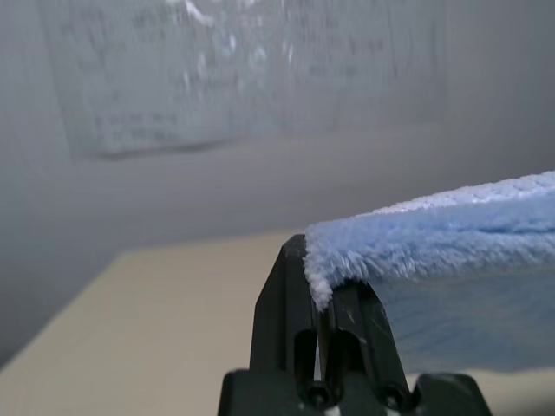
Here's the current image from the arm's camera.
Prompt: what depth is the towel at (452, 250) at
Answer in cm. A rough figure will do. Number only.
Response: 11

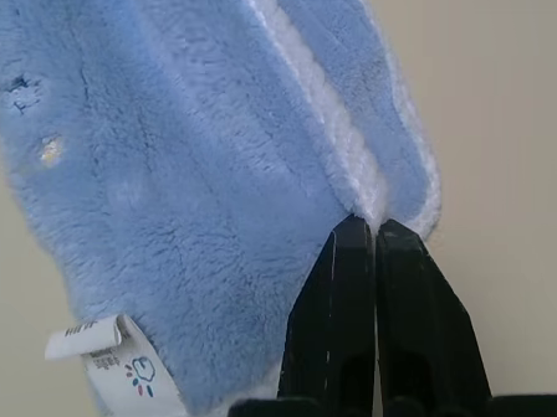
Prompt: what depth is the small white label at (101, 351) at
Answer in cm. A rough figure will do. Number only.
Response: 12

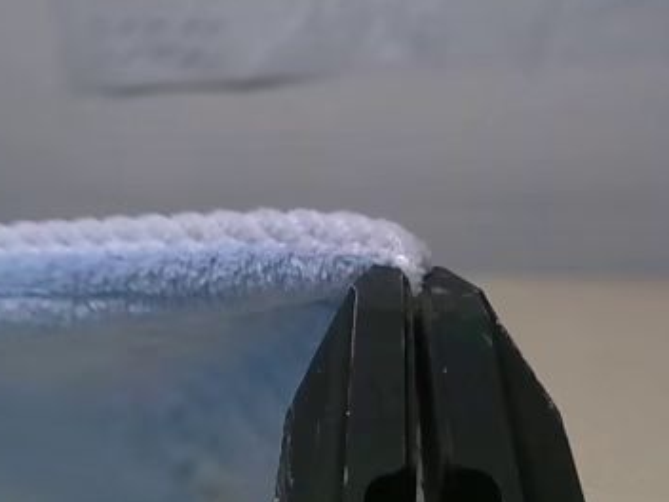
Prompt: what depth is point (443, 337) at
Answer in cm. A rough figure will do. Number only.
Response: 10

